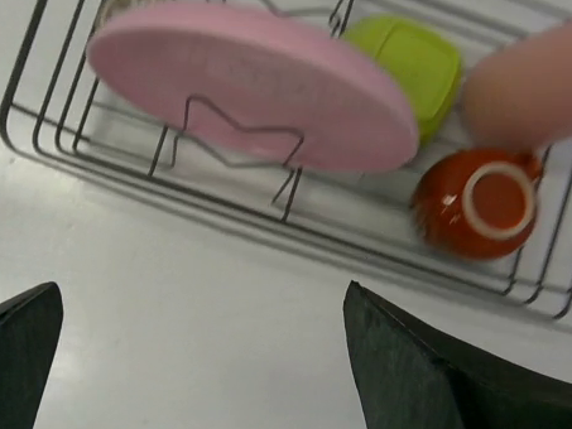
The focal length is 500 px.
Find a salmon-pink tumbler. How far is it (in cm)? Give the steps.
Location: (538, 92)
Opposite edges: (527, 39), (567, 136)
Apparent span = √((567 − 527)² + (136 − 39)²) = 105 px
True span ≈ 7.2 cm
Depth = focal length × true span ÷ apparent span = 500 × 7.2 ÷ 105 = 34.3 cm
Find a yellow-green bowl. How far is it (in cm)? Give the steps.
Location: (423, 61)
Opposite edges: (378, 15), (449, 109)
Apparent span = √((449 − 378)² + (109 − 15)²) = 118 px
True span ≈ 8.5 cm
Depth = focal length × true span ÷ apparent span = 500 × 8.5 ÷ 118 = 36.0 cm
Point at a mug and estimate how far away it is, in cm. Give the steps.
Location: (476, 197)
Opposite edges: (468, 258), (481, 149)
Apparent span = √((481 − 468)² + (258 − 149)²) = 110 px
True span ≈ 7.8 cm
Depth = focal length × true span ÷ apparent span = 500 × 7.8 ÷ 110 = 35.5 cm
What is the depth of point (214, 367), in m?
0.404
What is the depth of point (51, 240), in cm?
40.0
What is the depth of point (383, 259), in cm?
41.3
